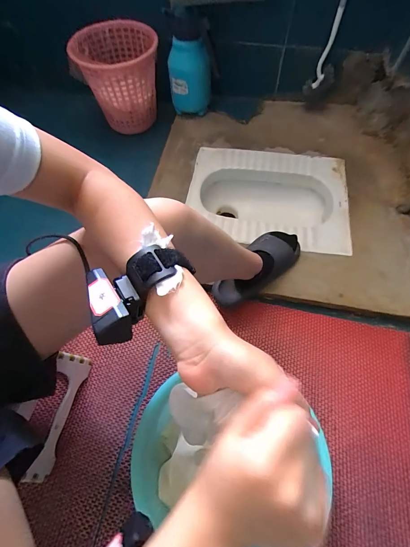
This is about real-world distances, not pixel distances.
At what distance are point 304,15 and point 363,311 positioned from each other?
865 millimetres

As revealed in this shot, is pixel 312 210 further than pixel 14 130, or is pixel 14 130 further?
pixel 312 210

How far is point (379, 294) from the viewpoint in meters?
0.724

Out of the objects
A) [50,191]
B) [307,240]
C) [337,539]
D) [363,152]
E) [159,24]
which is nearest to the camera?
[50,191]

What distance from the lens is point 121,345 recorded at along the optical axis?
2.314ft

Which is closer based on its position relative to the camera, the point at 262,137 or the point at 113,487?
the point at 113,487

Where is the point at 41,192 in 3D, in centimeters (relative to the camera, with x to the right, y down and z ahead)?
(-15.6, -7.7, 26.9)

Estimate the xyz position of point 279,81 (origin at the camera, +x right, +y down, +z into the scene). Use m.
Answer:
(0.271, -0.697, 1.026)

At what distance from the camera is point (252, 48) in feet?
3.058

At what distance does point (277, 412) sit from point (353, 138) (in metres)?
1.112

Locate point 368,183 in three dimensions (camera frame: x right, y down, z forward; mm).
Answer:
(534, -293, 925)

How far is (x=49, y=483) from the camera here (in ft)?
1.876

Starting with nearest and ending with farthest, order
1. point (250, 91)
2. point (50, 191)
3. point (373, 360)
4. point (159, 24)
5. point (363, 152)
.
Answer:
1. point (50, 191)
2. point (373, 360)
3. point (159, 24)
4. point (363, 152)
5. point (250, 91)

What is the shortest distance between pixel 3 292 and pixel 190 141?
83.3cm

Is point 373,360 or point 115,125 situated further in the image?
point 115,125

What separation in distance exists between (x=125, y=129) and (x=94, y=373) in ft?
2.849

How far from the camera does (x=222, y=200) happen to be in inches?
39.12

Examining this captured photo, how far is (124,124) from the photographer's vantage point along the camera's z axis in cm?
103.4

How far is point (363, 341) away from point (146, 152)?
93.4cm

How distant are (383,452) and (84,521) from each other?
2.011 ft

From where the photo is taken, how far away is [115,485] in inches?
22.62

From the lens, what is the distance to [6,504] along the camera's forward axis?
0.325 m

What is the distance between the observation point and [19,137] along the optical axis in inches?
8.98
